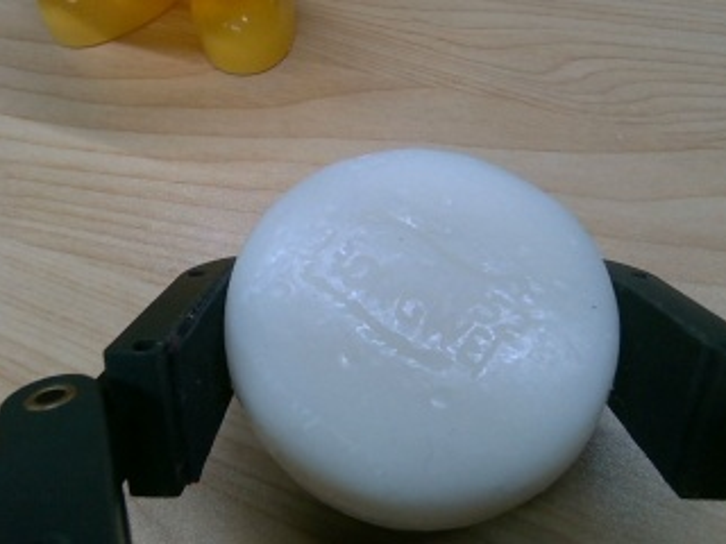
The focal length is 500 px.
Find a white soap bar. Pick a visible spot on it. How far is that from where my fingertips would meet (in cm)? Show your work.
Where the fingertips would meet: pixel (408, 300), depth ≈ 11.2 cm
White soap bar: pixel (420, 304), depth ≈ 7.3 cm
Ahead = object depth - fingertip depth = 7.3 - 11.2 = -3.9 cm
Right of the fingertips ≈ -0.1 cm
Down from the fingertips ≈ -0.2 cm
Total distance = √(ahead² + right² + down²) = √((-3.9)² + (-0.1)² + (-0.2)²) = 3.9 cm
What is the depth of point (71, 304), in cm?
12.0
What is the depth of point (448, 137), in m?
0.14
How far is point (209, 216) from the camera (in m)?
0.13
